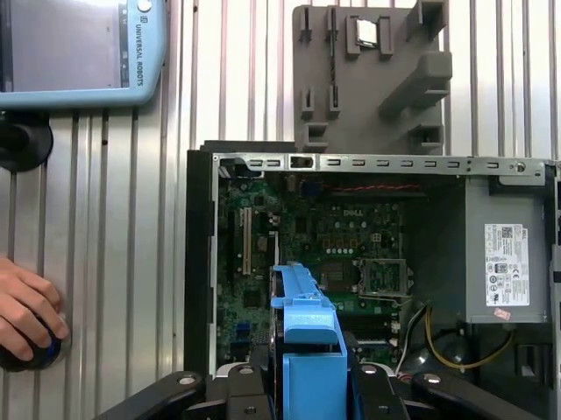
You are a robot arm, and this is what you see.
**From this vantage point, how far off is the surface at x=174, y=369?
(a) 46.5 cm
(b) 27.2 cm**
(a) 46.5 cm

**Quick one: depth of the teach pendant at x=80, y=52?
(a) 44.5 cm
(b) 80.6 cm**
(a) 44.5 cm

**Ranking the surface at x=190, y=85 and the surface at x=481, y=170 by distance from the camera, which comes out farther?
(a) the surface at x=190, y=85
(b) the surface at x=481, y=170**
(a) the surface at x=190, y=85

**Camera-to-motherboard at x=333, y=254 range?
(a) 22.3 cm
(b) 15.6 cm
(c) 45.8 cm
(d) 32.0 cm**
(c) 45.8 cm

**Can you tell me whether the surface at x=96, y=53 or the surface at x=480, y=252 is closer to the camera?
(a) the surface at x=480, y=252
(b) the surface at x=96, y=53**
(a) the surface at x=480, y=252

